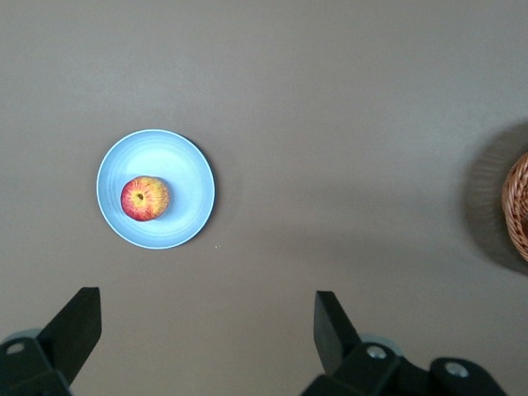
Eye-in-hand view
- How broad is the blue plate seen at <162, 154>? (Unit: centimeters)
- 20 centimeters
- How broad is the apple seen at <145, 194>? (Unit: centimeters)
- 7 centimeters
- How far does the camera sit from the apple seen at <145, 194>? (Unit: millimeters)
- 558 millimeters
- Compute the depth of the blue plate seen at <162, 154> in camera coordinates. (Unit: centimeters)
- 61 centimeters
